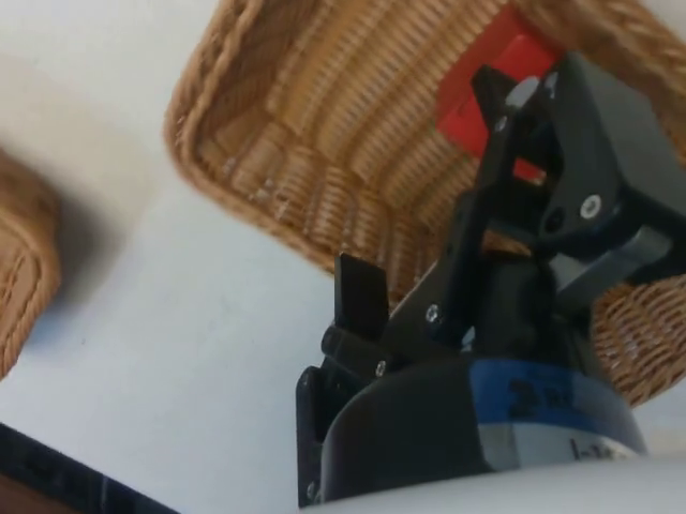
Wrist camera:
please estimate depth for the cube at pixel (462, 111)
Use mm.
270

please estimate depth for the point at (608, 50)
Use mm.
270

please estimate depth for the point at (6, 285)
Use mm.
475

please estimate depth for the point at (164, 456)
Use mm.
617

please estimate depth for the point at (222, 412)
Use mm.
557

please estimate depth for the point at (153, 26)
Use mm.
342

